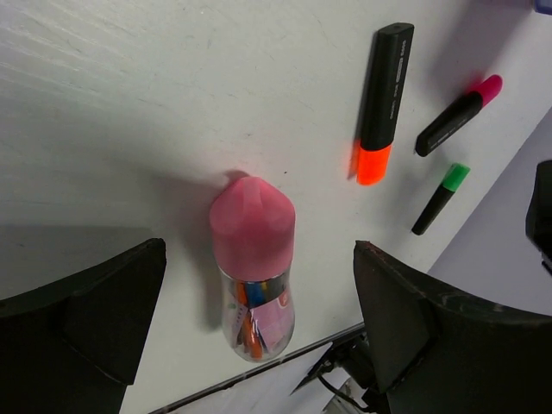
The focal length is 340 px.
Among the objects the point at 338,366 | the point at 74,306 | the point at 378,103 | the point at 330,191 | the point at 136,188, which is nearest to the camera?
the point at 74,306

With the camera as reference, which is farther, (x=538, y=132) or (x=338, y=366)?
(x=538, y=132)

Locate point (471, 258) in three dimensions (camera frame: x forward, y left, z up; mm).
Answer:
(731, -440, -105)

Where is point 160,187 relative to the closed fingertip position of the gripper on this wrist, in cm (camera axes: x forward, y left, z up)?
(-0.3, 4.2, 2.7)

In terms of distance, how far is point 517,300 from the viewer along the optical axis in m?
0.684

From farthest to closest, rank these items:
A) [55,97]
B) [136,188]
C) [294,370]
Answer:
[294,370]
[136,188]
[55,97]

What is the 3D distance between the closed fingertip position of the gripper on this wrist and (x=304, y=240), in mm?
119

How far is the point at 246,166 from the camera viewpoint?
6.87 inches

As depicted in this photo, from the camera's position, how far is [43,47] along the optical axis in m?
0.093

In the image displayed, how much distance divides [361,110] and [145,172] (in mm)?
143

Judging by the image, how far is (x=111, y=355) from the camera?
0.101 meters

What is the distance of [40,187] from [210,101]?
7.0 cm

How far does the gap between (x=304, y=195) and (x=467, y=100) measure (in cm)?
19.5

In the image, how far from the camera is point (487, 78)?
328 mm

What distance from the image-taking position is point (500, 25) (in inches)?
11.05

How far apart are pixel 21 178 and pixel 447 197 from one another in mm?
440

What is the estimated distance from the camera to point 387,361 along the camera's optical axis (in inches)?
4.16

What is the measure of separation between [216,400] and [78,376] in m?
0.279

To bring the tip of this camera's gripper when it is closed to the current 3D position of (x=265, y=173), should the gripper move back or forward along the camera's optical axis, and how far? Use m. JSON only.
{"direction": "forward", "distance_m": 0.038}

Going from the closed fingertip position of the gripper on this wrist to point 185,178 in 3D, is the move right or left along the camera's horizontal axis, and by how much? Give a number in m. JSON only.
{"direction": "left", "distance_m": 0.032}

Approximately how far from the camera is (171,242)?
0.557 ft

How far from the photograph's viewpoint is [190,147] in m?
0.145

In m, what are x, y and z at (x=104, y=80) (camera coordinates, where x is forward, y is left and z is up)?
(0.108, 0.053, 0.042)

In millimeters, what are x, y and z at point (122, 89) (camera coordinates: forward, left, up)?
(113, 50, 41)

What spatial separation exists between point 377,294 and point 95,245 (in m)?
0.114

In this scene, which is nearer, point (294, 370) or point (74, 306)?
point (74, 306)

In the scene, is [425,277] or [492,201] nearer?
[425,277]
